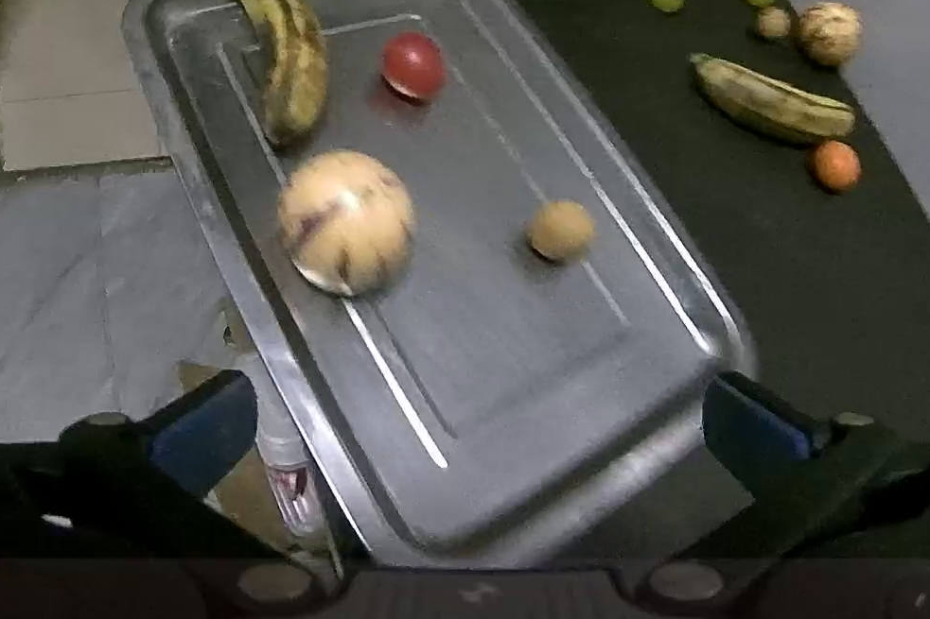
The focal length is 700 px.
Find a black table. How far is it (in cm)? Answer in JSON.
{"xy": [852, 263], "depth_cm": 41.0}
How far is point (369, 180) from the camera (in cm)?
24.9
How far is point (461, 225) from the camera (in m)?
0.31
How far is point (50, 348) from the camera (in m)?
0.88
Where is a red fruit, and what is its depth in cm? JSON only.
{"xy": [414, 64], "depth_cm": 32.7}
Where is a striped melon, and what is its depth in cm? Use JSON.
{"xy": [346, 220], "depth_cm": 24.2}
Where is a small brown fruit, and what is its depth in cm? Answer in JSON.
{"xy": [561, 230], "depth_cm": 30.5}
